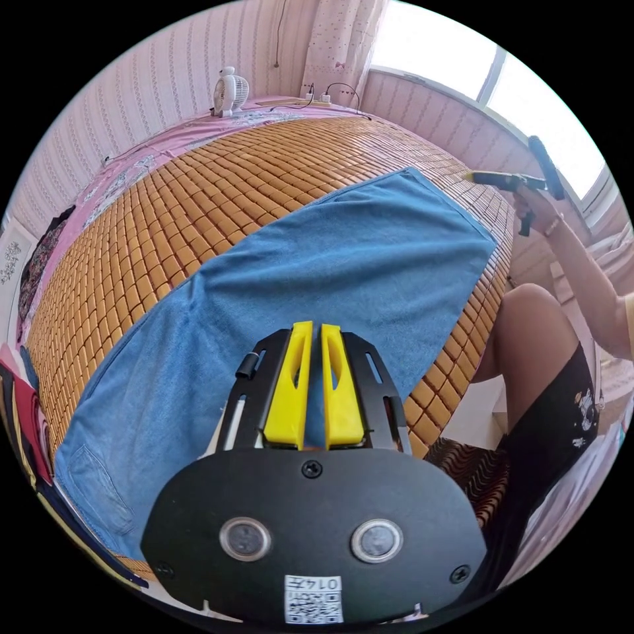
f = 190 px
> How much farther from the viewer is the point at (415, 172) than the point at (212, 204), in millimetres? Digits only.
102
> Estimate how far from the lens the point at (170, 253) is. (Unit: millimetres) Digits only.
243
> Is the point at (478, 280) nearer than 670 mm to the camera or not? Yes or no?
yes
